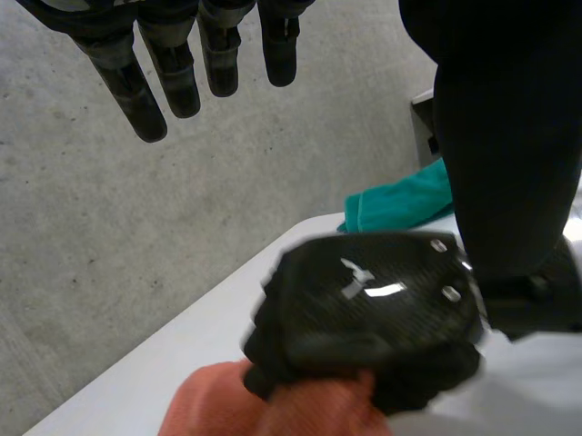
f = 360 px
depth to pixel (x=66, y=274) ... 55.6 cm
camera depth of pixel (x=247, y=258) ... 82.9 cm
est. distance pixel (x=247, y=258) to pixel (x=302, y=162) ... 34.1 cm
